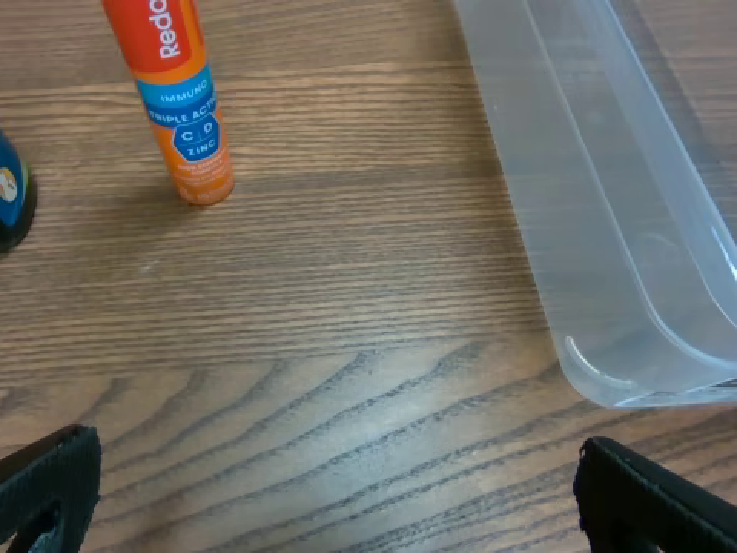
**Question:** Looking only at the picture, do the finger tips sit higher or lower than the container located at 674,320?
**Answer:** In the picture, the finger tips appear lower than the container located at 674,320.

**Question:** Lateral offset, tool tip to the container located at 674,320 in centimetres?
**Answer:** The sideways correction needed to align the end effector with the container located at 674,320 is 9.7 cm right.

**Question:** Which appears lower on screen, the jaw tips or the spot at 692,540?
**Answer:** In the picture, the spot at 692,540 appears lower than the jaw tips.

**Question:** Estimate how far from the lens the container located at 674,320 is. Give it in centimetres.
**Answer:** The camera sees the container located at 674,320 at a depth of 14.1 cm.

